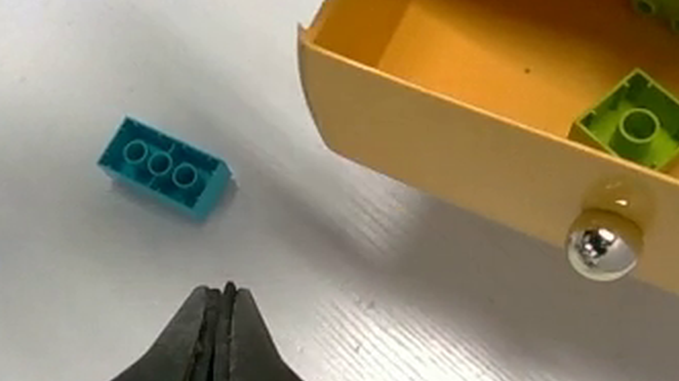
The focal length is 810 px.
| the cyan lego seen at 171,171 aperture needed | 3.3 centimeters |
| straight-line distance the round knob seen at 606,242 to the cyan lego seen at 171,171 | 23.5 centimeters |
